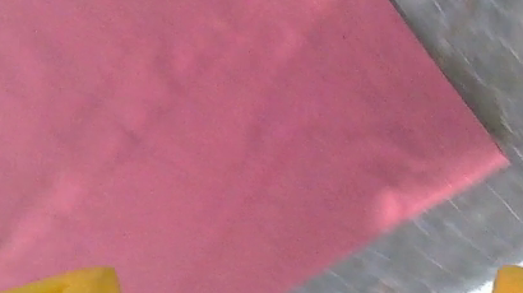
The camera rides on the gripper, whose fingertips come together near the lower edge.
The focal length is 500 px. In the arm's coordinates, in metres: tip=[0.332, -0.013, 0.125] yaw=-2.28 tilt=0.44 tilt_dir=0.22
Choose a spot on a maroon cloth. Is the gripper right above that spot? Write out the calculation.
Maroon cloth: pixel (154, 80)
Spot straight below the gripper: (402, 143)
Gap right in the picture ≈ -0.108 m
Gap up in the picture ≈ 0.020 m
Picture right, in the arm's axes = (cos(yaw), sin(yaw)) = (cos(-2.28), sin(-2.28)) = (-0.651, -0.759)
Picture up, in the arm's axes = (-sin(yaw), cos(yaw)) = (0.759, -0.651)
Move = gap right · picture right + gap up · picture up = -0.108 · (-0.651, -0.759) + 0.020 · (0.759, -0.651) = (0.085, 0.069) m
Goal = tip + move = (0.332, -0.013) + (0.085, 0.069) = (0.417, 0.056) m
Length of the move = √(0.085² + 0.069²) = 0.109 m
Lined up (within 0.02 m)? 0.109 ≥ 0.02, so no
